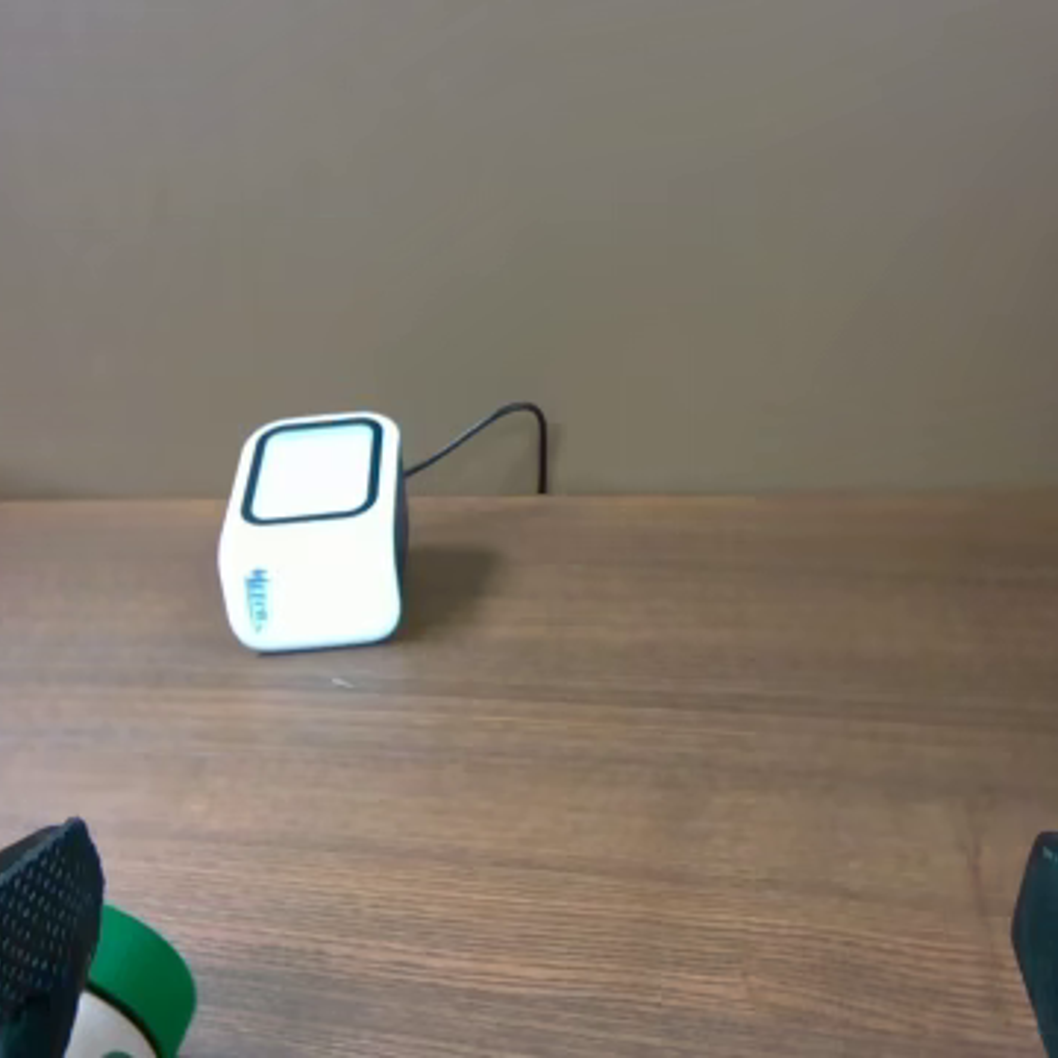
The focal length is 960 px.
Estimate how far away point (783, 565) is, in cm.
53.6
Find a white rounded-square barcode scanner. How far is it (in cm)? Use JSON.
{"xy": [315, 530], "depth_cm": 48.2}
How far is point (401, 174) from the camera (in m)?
0.57
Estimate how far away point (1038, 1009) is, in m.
0.09
